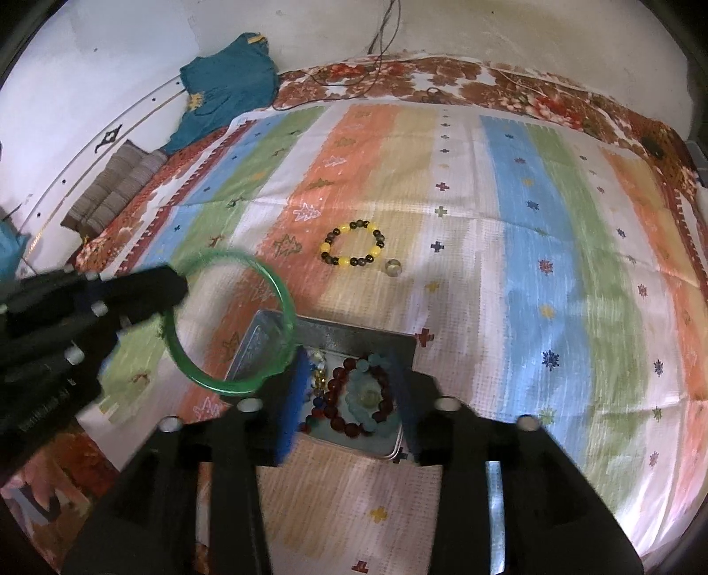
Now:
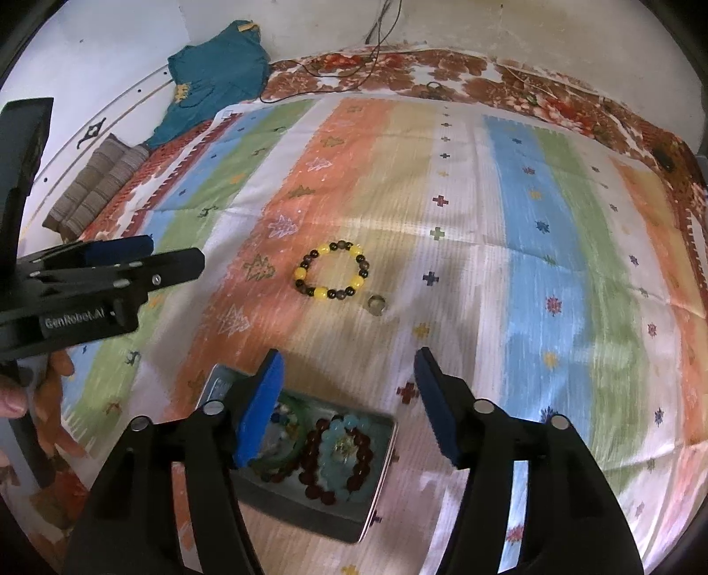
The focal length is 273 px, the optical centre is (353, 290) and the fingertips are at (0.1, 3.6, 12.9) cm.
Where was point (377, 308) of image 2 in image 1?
[394, 271]
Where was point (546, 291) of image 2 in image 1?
[538, 255]
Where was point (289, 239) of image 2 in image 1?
[313, 221]
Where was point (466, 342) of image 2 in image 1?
[471, 295]
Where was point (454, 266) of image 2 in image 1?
[457, 236]
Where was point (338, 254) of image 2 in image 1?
[357, 231]
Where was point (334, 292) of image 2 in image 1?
[356, 259]
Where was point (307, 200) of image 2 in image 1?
[327, 190]
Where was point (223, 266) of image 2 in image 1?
[254, 245]
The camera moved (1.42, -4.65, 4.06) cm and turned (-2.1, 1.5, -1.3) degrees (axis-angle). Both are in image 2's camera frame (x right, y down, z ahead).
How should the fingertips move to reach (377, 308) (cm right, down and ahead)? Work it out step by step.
In image 1: (394, 271)
Lens distortion: small
With the camera's turn undone = (394, 271) rotated by (2.1, -1.5, 1.3) degrees = (387, 262)
Disparity in y = 262 - 308 = -46 px
Pixels from centre = 262 - 290 = -28 px
Depth = (focal length * move down - pixels from centre * move ahead) / disparity = (273 * (-4.65) - (-28) * 4.06) / (-46) = (-1269.45 - (-113.68)) / (-46) = -1155.77 / (-46) = 25.1 cm
Right of the camera = (x - centre x) * depth / focal length = (377 - 353) * 25.1 / 273 = 2.2 cm
Down from the camera = (y - centre y) * depth / focal length = (308 - 290) * 25.1 / 273 = 1.7 cm
From the fingertips = (right, down, depth) - fingertips = (2.2, 1.7, 25.1) - (0.1, 3.6, 12.9) = (2.1, -1.9, 12.2) cm
Is that point where the fingertips would close? no
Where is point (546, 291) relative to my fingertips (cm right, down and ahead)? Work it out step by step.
In image 1: (538, 255)
Lens distortion: too large to triangulate
Depth by eye ≈ 22.8 cm
Right of the camera ≈ 19.6 cm
Down from the camera ≈ 0.1 cm
From the fingertips = (right, down, depth) - fingertips = (19.6, 0.1, 22.8) - (0.1, 3.6, 12.9) = (19.5, -3.5, 9.9) cm
Is that point where the fingertips would close? no
